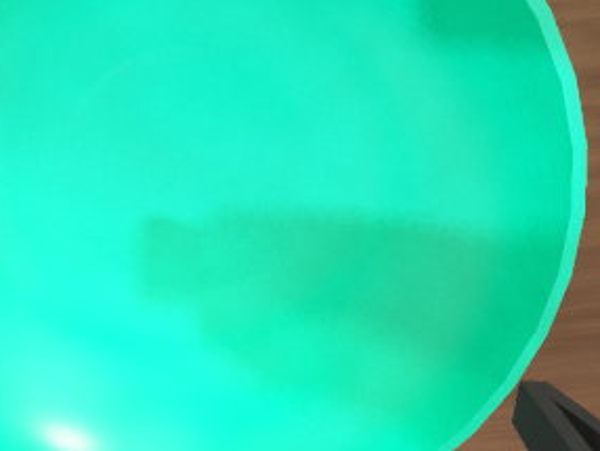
depth reading for the bowl at <183, 164> = 19 cm
pixel <401, 210> → the bowl at <183, 164> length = 6 cm
depth at pixel <418, 227> = 19 cm
pixel <185, 332> distance from lens = 20 cm
sensor-to-pixel <401, 210> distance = 19 cm
pixel <24, 70> depth value = 17 cm
measured depth of pixel <548, 319> = 17 cm
distance from camera to pixel <429, 208> = 19 cm
